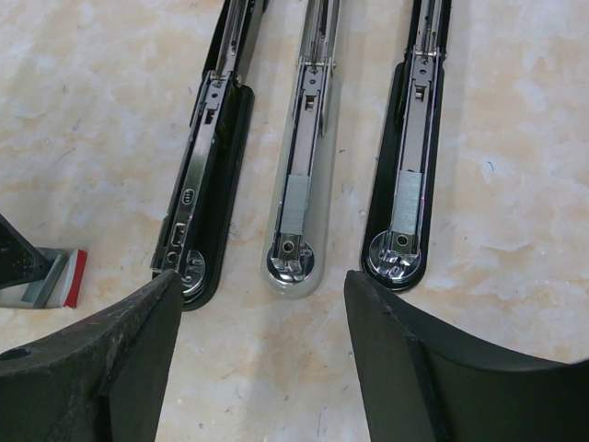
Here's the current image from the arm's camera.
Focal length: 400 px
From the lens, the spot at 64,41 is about 13 in away.
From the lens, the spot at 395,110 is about 10 in away.
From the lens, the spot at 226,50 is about 10 in away.
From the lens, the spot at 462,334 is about 4 in away.
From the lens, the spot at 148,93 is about 12 in away.
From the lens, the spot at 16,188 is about 11 in away.
